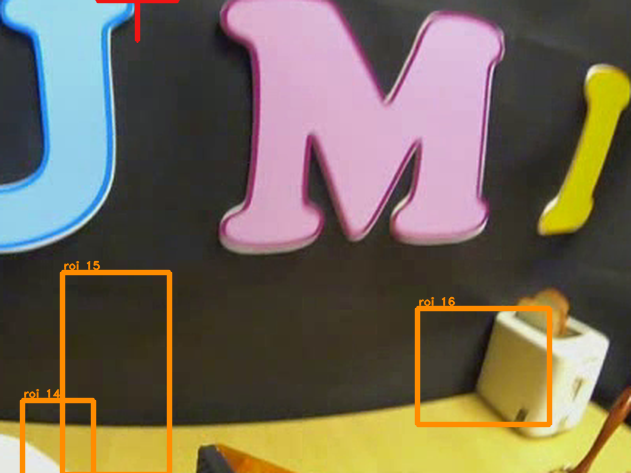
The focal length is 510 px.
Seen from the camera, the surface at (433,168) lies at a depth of 58 cm.
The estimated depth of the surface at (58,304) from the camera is 49 cm.
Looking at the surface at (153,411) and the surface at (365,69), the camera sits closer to the surface at (365,69).
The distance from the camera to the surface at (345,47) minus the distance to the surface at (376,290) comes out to -14 cm.
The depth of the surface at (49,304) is 49 cm.
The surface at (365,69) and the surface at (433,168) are 15 cm apart.
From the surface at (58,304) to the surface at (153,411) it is 23 cm.
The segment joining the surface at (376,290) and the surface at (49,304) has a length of 39 cm.
